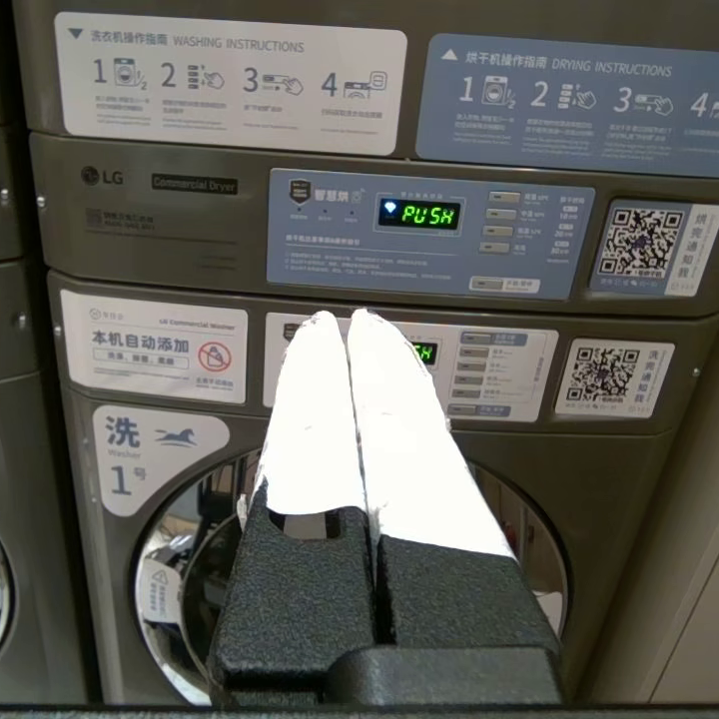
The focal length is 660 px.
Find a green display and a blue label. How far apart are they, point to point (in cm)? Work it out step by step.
Green display: pixel (418, 215), depth ≈ 56.8 cm
Blue label: pixel (599, 106), depth ≈ 52.4 cm
Offset in the image plane ≈ 15.9 cm
Depth offset = 56.8 - 52.4 = 4.4 cm
Total distance = √(offset in the image plane² + depth offset²) = √(15.9² + 4.4²) = 16.5 cm
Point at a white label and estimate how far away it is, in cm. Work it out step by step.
Pixel: (231, 89)
Edges: (58, 74), (401, 94)
Size in pixels = √((401 - 58)² + (94 - 74)²) = 344 px
Actual size ≈ 28.3 cm
Distance from the camera = focal length · actual size / size in pixels = 660 · 28.3 / 344 = 54.3 cm
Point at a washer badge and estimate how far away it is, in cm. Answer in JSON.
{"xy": [155, 454], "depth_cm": 71.2}
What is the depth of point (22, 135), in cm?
62.3
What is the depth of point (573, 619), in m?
0.824
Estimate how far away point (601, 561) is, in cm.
78.0
